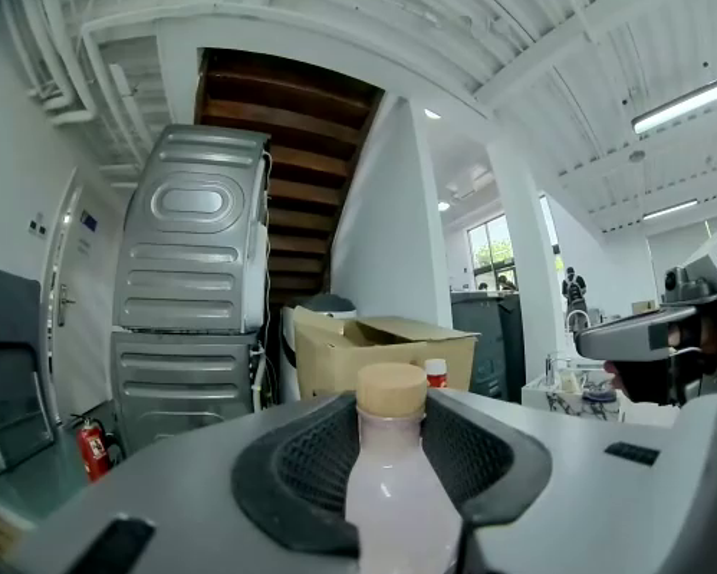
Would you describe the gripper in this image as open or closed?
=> Closed around an object
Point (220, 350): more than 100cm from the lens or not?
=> No.
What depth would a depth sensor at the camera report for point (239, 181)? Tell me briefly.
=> It's about 75cm away.
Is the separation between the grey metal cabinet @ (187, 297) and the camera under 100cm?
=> Yes.
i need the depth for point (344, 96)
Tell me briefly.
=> The depth is 125cm.
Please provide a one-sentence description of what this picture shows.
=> A gripper with dark textured fingers holds a pale bottle-shaped object with a light brown top in a white-walled indoor space, with a cardboard box, large grey metal units and the underside of a wooden staircase behind it.
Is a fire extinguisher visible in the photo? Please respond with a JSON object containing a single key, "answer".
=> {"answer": "yes"}
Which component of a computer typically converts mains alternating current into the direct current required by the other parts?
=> The power supply unit
